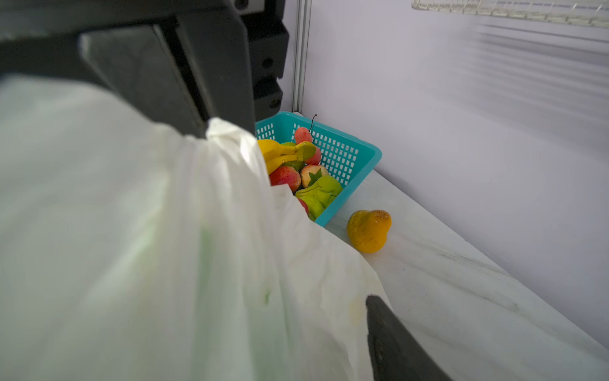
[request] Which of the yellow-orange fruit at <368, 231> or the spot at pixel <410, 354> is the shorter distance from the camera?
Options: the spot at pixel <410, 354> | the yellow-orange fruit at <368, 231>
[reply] the spot at pixel <410, 354>
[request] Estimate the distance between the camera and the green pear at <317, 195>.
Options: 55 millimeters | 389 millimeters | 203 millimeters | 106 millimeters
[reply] 389 millimeters
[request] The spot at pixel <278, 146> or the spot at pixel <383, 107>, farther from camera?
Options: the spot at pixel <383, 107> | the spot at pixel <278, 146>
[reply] the spot at pixel <383, 107>
